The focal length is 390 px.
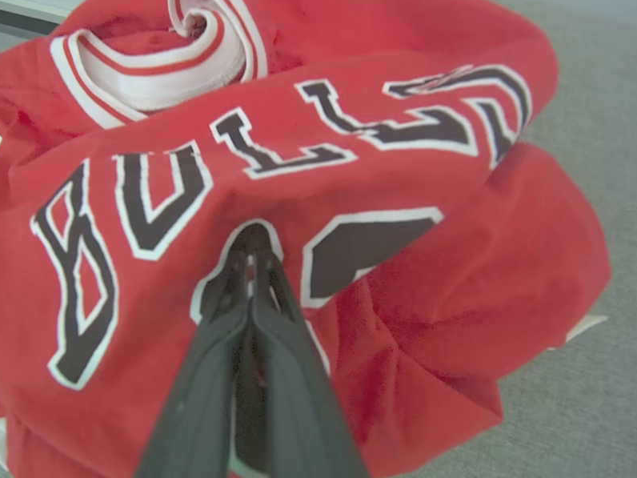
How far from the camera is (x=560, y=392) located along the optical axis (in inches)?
6.97

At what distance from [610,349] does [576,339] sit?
0.015 m

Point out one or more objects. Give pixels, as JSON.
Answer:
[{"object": "jersey", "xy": [414, 283]}]

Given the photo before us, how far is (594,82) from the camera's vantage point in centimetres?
25.6

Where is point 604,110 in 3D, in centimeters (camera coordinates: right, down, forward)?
(16.0, -7.3, 24.6)

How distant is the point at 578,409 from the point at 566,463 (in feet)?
0.075

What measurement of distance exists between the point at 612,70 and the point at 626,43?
38 mm

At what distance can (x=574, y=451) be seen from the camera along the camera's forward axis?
0.556ft

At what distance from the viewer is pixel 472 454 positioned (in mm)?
164

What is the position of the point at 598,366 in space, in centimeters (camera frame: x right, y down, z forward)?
(11.9, 5.5, 18.3)

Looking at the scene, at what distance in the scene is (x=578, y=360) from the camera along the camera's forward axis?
0.601 ft

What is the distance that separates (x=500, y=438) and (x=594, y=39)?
10.16 inches

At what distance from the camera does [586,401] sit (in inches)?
6.97

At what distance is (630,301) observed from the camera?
0.197 meters

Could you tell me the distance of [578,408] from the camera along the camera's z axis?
176mm
